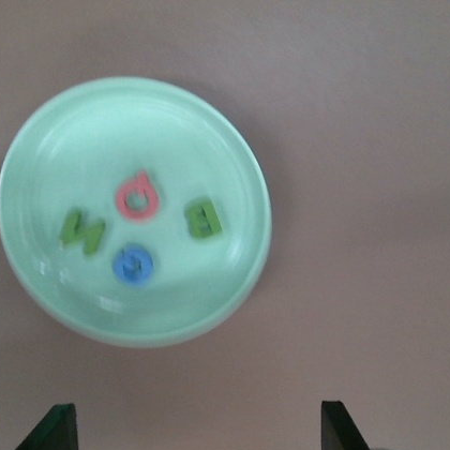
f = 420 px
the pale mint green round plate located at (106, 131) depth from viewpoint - 30.1 cm
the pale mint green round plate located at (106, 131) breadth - 19.8 cm
